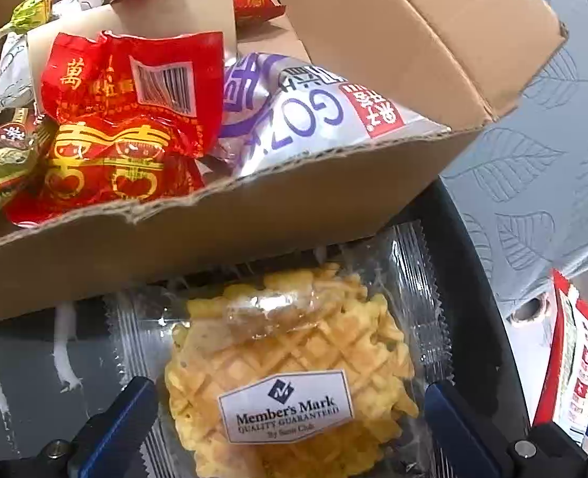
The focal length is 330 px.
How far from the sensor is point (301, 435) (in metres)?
0.088

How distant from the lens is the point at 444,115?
0.285 ft

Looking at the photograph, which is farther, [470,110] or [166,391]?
[166,391]

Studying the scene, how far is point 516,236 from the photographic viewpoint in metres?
0.363

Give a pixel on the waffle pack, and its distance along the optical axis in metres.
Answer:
[290, 388], 0.092 metres

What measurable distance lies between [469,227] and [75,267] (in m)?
0.452

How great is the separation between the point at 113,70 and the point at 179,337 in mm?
103

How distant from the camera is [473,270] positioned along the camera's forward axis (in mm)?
159

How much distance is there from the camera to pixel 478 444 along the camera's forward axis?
0.208ft

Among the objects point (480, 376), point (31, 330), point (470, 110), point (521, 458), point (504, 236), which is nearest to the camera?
point (521, 458)

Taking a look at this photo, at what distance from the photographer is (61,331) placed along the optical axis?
11.1cm

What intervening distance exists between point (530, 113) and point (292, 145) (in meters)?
0.408

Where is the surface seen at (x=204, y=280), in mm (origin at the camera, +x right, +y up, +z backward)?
(-37, -17, -130)

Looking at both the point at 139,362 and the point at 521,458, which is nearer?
the point at 521,458

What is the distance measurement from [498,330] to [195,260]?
0.524 ft

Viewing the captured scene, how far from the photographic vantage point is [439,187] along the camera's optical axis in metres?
0.172

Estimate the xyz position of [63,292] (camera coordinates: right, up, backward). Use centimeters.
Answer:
(-8.1, -1.6, -9.2)

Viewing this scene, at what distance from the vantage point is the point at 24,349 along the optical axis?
0.340ft
